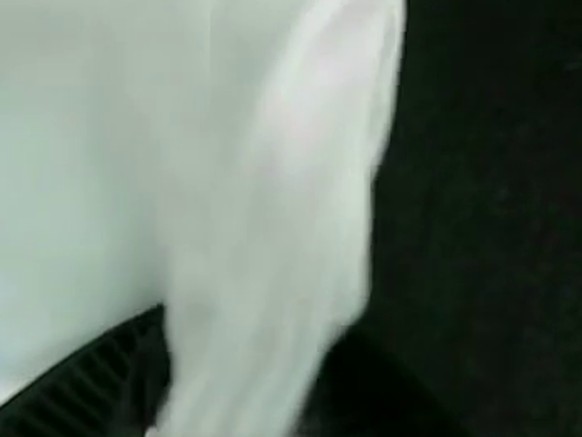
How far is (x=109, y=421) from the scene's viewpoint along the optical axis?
0.103 meters

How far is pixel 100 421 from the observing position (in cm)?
10.2

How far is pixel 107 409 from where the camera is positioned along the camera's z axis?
0.105 metres

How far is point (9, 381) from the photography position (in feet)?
0.454

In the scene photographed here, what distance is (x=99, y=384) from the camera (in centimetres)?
11.0

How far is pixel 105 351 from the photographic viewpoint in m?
0.118

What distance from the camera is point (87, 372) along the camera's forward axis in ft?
0.366
